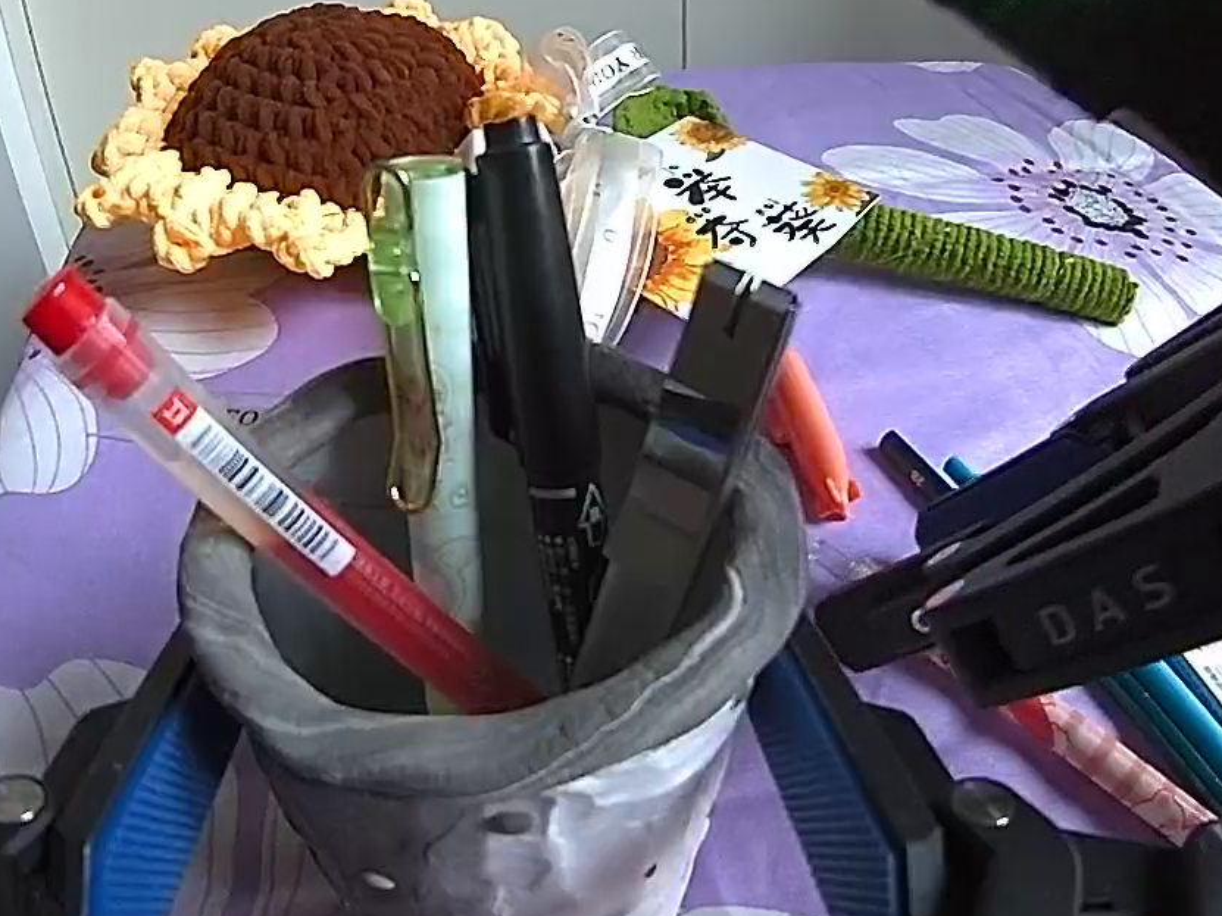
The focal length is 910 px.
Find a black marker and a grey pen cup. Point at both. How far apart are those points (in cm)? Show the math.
Black marker: pixel (534, 346), depth ≈ 11.0 cm
Grey pen cup: pixel (503, 844), depth ≈ 8.4 cm
Offset in the image plane ≈ 5.2 cm
Depth offset = 11.0 − 8.4 = 2.6 cm
Total distance = √(offset in the image plane² + depth offset²) = √(5.2² + 2.6²) = 5.8 cm
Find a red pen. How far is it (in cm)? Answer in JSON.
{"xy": [268, 509], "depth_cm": 9.7}
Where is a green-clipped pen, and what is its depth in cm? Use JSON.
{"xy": [440, 368], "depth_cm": 10.8}
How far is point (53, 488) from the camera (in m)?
0.25
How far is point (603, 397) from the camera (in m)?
0.12
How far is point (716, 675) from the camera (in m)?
0.08
